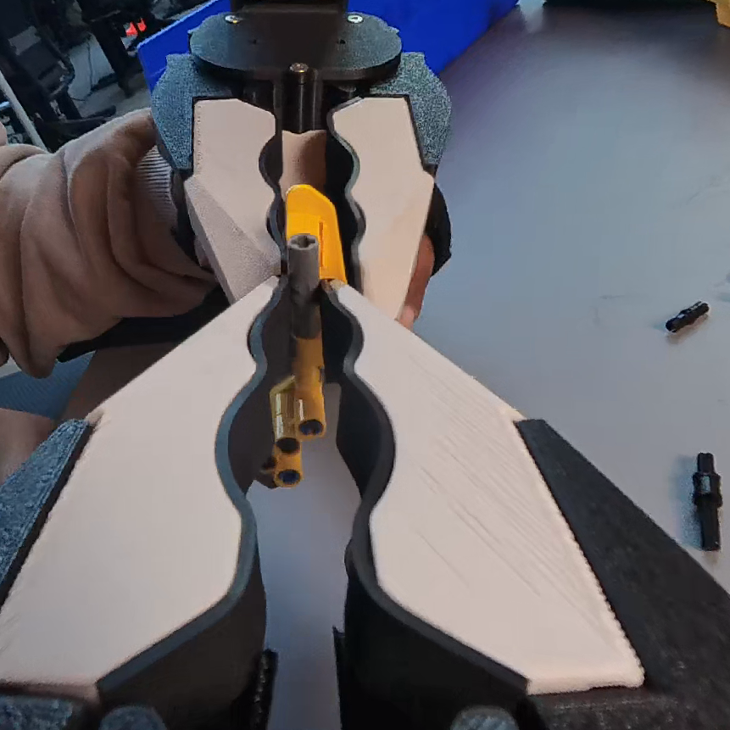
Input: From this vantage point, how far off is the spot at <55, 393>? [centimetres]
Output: 38.8 centimetres
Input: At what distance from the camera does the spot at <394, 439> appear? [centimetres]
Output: 9.3 centimetres
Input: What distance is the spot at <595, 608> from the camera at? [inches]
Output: 2.9 inches
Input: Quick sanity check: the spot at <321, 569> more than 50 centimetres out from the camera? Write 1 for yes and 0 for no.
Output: 0
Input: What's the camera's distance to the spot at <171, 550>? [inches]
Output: 2.9 inches
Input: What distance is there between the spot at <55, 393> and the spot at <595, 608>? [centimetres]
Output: 37.7 centimetres
